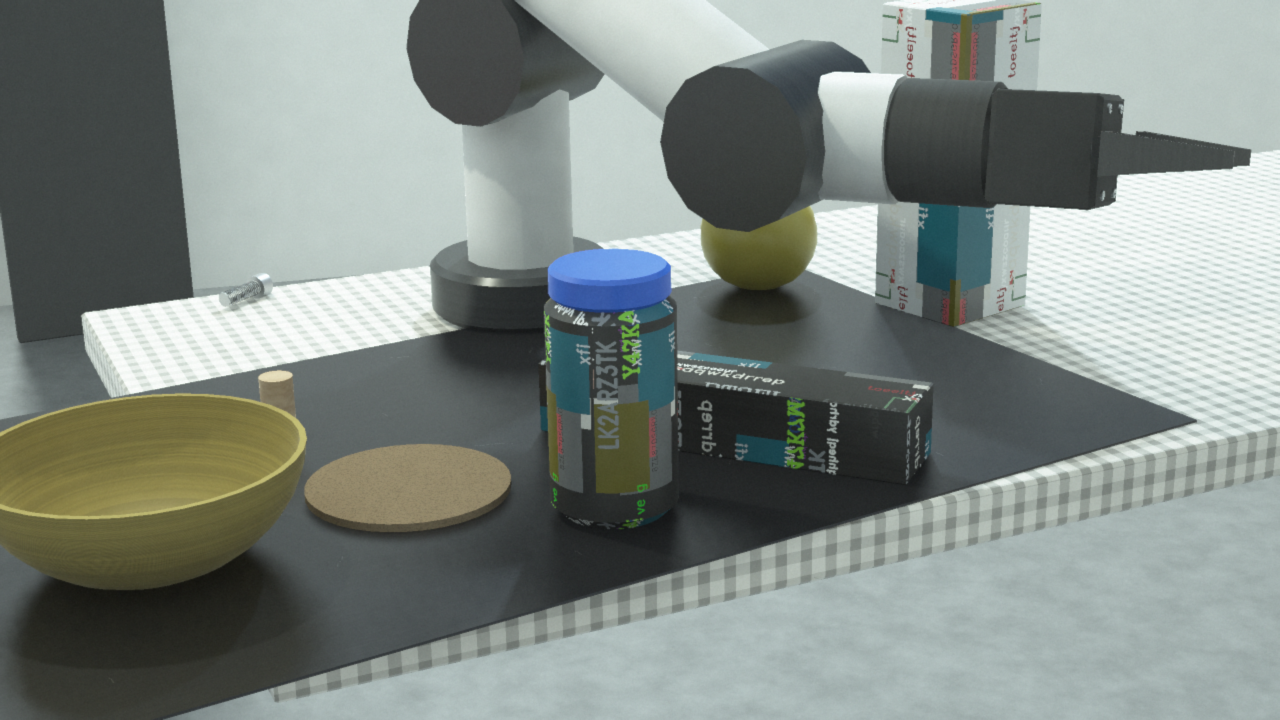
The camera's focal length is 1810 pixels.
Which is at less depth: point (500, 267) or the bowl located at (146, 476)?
The bowl located at (146, 476).
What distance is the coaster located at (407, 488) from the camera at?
88 centimetres.
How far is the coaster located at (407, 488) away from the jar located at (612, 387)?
13 centimetres.
